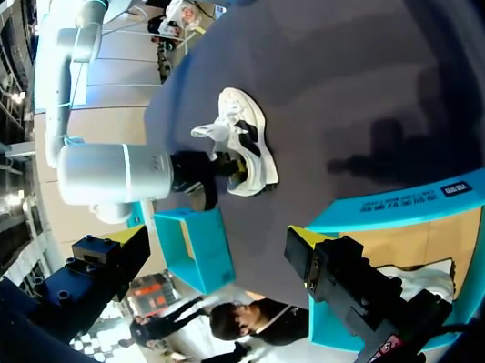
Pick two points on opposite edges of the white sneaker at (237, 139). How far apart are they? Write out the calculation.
Real size: about 21.2 cm
Opposite edges: (218, 110), (267, 184)
Apparent size = sqrt((267 - 218)^2 + (184 - 110)^2) = 89 px
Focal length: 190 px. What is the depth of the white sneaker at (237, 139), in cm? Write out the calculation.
Depth = focal length * real size / apparent size = 190 * 21.2 / 89 = 45.3 cm
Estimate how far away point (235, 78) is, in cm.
53.6
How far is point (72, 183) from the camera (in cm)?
21.6
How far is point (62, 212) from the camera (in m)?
1.691
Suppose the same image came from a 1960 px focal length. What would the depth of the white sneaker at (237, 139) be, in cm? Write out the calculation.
Depth = focal length * real size / apparent size = 1960 * 21.2 / 89 = 466.9 cm
